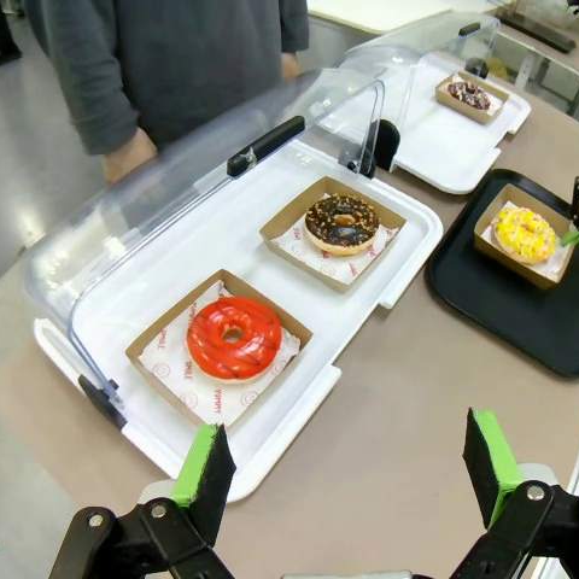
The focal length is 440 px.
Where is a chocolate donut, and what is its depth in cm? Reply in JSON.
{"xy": [340, 223], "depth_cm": 54.4}
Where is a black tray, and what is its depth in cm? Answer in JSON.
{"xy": [557, 325], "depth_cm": 53.4}
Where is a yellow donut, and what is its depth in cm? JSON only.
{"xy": [525, 235], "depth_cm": 55.3}
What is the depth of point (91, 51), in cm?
45.8
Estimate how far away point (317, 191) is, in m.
0.582
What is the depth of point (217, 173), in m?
0.335
